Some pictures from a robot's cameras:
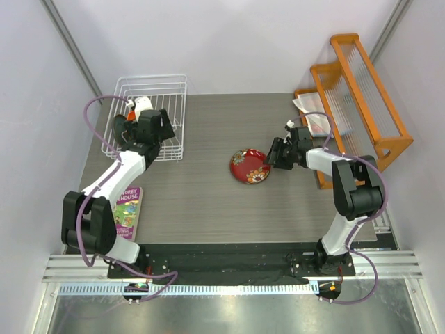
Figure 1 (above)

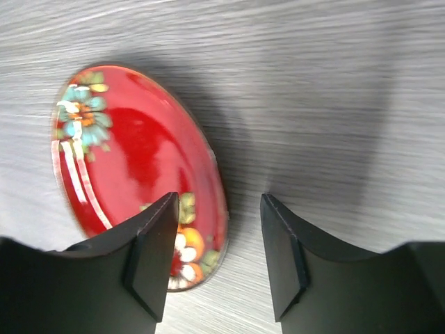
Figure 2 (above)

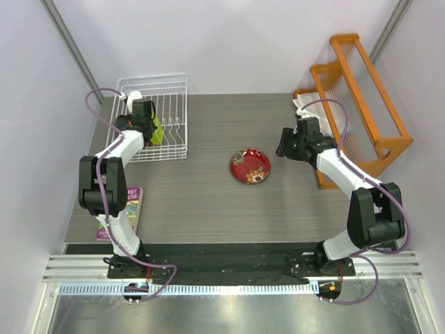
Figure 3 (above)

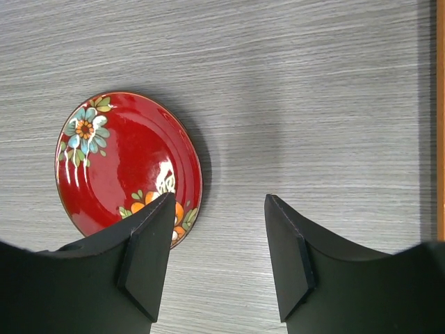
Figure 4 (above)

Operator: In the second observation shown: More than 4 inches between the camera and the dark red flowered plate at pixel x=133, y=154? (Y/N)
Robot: Y
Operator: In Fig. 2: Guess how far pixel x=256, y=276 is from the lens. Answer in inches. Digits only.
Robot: 6.7
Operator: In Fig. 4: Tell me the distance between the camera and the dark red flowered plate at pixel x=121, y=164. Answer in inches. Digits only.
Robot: 10.3
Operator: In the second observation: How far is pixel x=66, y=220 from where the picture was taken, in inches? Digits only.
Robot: 10.8
